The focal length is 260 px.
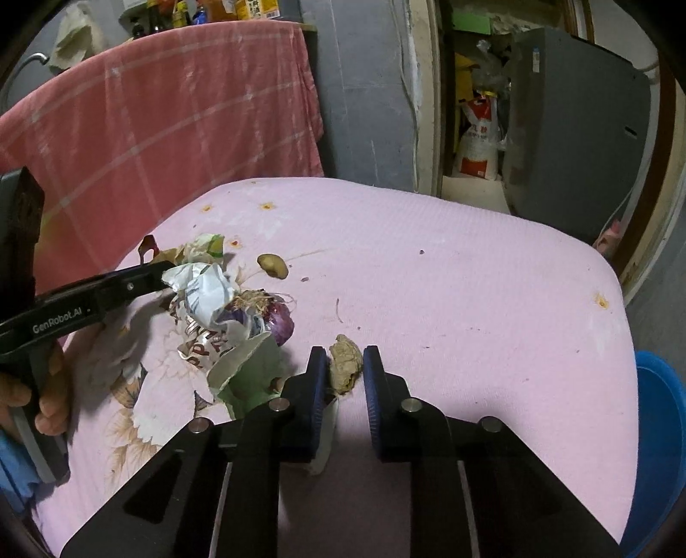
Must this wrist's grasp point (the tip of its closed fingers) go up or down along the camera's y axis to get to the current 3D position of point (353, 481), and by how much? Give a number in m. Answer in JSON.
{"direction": "down", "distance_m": 0.036}

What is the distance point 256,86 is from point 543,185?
952mm

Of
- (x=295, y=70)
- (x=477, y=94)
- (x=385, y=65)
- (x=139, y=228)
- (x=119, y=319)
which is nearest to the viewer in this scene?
(x=119, y=319)

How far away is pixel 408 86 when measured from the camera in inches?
16.62

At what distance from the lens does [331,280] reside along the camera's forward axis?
16.0 cm

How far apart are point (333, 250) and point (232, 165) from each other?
0.28 meters

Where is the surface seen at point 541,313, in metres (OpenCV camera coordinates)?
(0.111, 0.015, 0.115)

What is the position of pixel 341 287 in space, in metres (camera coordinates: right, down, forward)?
(0.000, 0.001, 0.155)

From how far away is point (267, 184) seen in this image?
25.5 cm

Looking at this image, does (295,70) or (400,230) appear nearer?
(400,230)

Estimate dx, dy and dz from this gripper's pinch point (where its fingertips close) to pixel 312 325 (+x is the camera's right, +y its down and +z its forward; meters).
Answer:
(-0.016, -0.016, 0.010)

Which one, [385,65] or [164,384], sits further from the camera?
[385,65]

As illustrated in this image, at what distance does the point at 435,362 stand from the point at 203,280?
0.384 ft

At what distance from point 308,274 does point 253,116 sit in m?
0.34

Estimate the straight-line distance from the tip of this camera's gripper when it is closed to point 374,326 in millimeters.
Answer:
23

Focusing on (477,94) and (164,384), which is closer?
(164,384)

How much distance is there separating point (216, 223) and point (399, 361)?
0.635 feet

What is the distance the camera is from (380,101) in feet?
1.54

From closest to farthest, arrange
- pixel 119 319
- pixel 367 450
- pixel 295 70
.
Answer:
pixel 367 450 → pixel 119 319 → pixel 295 70

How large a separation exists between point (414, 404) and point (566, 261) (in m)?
0.16

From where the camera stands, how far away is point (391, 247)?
0.561 feet

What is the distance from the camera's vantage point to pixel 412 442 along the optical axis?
0.212 ft

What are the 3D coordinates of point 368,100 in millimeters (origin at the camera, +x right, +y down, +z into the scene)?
(63, -413, 478)

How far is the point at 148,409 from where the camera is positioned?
0.10 meters

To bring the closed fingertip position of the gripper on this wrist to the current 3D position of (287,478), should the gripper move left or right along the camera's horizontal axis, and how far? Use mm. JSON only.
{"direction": "left", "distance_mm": 21}

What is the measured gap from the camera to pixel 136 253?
0.707 ft

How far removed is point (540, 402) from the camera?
0.08 metres
